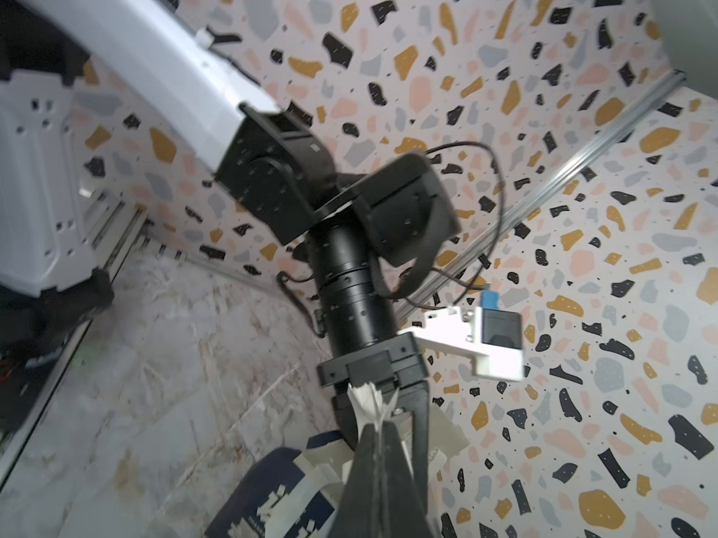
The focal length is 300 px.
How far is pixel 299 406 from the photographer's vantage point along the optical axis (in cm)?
62.5

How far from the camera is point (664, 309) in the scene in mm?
524

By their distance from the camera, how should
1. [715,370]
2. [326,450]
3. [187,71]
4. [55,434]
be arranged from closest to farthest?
[187,71]
[326,450]
[55,434]
[715,370]

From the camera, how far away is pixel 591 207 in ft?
2.218

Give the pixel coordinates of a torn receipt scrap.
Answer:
(371,402)

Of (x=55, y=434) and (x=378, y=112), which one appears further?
(x=378, y=112)

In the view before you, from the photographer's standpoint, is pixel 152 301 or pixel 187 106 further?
pixel 152 301

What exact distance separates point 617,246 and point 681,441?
0.347 metres

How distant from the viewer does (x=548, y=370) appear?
0.638 metres

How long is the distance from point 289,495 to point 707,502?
0.611 metres

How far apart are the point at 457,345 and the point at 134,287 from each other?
1.896 feet

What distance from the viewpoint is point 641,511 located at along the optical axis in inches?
18.27

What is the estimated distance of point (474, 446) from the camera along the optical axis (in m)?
0.704

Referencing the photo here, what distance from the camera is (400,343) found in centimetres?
19.5

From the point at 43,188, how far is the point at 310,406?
51.8 centimetres

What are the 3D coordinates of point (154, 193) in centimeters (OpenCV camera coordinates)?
(-41.5, -14.3, 64.6)

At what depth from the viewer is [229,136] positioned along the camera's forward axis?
0.718ft

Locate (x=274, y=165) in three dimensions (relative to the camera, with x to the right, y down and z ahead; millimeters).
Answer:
(-58, -68, 215)
